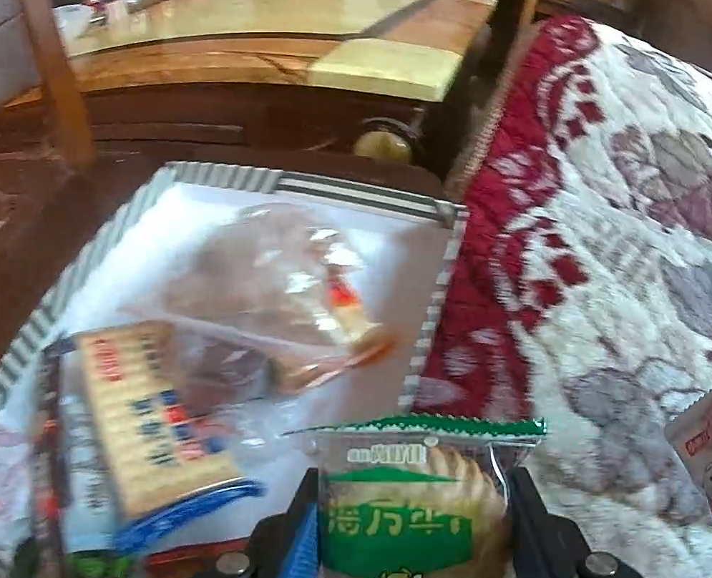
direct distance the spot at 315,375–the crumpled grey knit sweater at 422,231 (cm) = Not visible.
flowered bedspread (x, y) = 635,216
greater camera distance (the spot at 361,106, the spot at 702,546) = spot at 361,106
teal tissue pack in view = No.
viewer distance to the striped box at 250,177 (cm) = 29.8
